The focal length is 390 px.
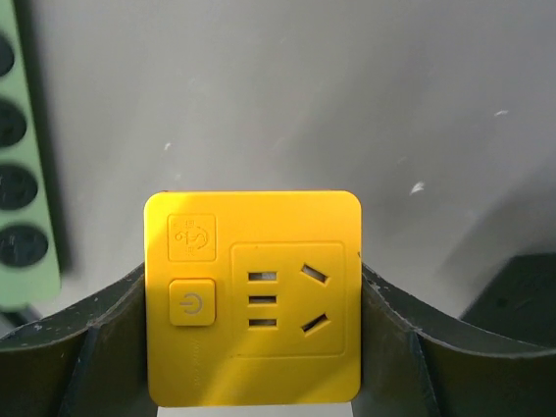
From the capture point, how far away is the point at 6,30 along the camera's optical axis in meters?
0.25

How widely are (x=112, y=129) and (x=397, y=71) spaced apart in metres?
0.19

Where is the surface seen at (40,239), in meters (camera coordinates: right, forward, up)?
(-0.183, 0.289, -0.024)

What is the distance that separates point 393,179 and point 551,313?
0.09m

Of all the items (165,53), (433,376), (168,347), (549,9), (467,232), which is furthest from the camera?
(165,53)

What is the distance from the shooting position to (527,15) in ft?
0.55

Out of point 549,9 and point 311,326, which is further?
point 549,9

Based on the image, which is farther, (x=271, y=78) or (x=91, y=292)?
(x=91, y=292)

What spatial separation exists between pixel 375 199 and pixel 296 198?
119 millimetres

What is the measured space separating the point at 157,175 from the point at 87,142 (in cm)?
6.2

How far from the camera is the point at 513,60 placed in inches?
6.82

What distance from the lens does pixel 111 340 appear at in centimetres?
7.8

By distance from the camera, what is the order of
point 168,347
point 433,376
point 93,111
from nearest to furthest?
1. point 433,376
2. point 168,347
3. point 93,111

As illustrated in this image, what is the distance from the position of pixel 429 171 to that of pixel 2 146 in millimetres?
281

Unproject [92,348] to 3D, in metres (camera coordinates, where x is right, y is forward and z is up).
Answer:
(-0.034, 0.070, -0.026)

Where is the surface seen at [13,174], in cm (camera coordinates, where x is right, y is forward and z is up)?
(-19.1, 26.9, 2.5)

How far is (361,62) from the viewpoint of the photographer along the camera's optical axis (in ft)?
0.64

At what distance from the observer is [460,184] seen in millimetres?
196

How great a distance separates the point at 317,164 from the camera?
8.61 inches

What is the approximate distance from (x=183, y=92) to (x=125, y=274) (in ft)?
0.50

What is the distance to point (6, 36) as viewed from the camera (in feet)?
0.83

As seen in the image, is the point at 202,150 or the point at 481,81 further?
the point at 202,150

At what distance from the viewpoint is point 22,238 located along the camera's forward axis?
0.928 feet
